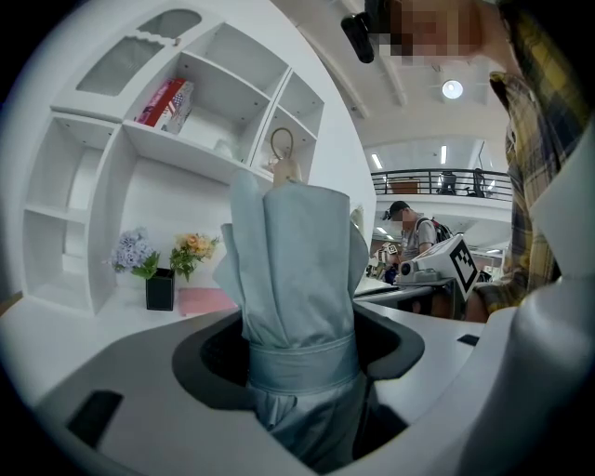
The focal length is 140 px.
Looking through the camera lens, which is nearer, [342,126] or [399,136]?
[342,126]

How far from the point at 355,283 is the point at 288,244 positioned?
57mm

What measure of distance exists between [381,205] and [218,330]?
14.357 feet

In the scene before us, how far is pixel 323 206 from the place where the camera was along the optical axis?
0.087 metres

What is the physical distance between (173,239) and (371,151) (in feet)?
20.544

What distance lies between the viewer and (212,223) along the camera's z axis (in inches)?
21.64

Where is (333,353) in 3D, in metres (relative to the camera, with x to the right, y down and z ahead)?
(0.022, 0.072, 0.071)

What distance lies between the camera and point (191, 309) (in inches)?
14.22

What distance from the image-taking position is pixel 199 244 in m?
0.352

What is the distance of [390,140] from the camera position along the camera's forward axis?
3.786 metres

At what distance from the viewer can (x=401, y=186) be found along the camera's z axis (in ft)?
11.342

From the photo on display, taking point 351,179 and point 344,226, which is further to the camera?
point 351,179

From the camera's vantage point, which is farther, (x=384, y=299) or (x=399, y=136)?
(x=399, y=136)

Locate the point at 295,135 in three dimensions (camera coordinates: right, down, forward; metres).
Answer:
(-0.014, -0.493, 0.589)

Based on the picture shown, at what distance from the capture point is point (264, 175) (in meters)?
0.446

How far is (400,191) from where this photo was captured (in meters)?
3.448

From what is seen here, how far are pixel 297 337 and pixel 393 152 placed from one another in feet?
20.769

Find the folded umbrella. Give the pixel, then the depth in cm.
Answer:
(296, 271), 8.1 cm
